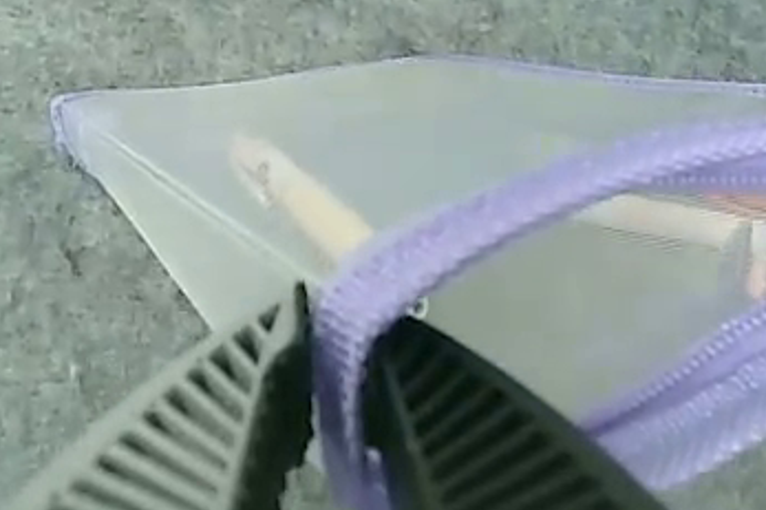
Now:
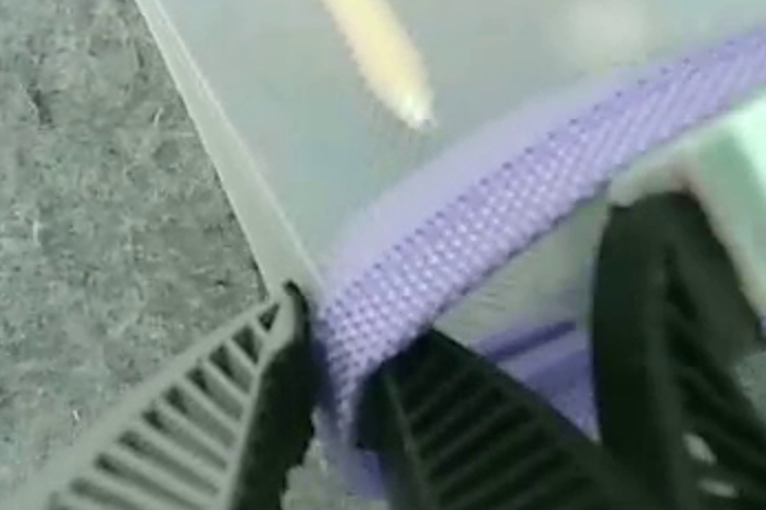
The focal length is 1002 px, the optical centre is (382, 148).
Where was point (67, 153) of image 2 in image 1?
[97, 302]
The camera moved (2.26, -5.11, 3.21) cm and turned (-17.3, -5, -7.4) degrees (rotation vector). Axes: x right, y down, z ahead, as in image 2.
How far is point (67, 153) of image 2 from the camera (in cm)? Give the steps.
Same point in image 1: (97, 302)
Lens distortion: small
With the camera's turn undone = (97, 302) rotated by (17.3, 5, 7.4) degrees = (191, -34)
Shift in y = -34 - 153 = -187 px
Pixels from centre = -34 - 148 = -182 px
Depth = (focal length * move down - pixels from centre * move ahead) / shift = (1002 * (-5.11) - (-182) * 3.21) / (-187) = (-5120.22 - (-584.22)) / (-187) = -4536 / (-187) = 24.3 cm
